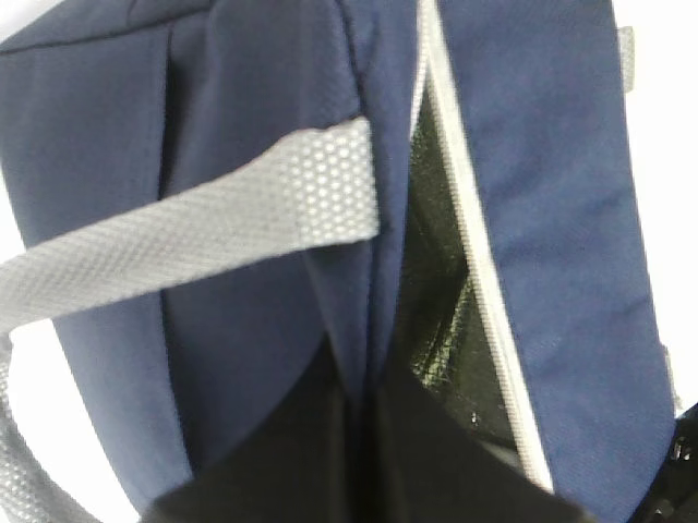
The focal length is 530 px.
what is distance of the spot at (392, 451) to the camera
Use inches. Digits only.

2.9

Check if the spot at (291, 416) is closer to camera than the spot at (56, 389). Write 1 for yes and 0 for no.

1

Range to the spot at (335, 493) (inches)? Digits only.

2.4

Is the spot at (336, 438) in excess of 2 inches from the lens? Write 1 for yes and 0 for no.

1

Please tell me whether the spot at (457, 453) or the spot at (349, 375) is farther from the camera.

spot at (349, 375)

Straight-line distance, the spot at (392, 451) to the spot at (457, 453) (inches)? Digits only.

0.3

Between the spot at (335, 493) and the spot at (56, 389), how far is it (inches)? Digits only.

9.3

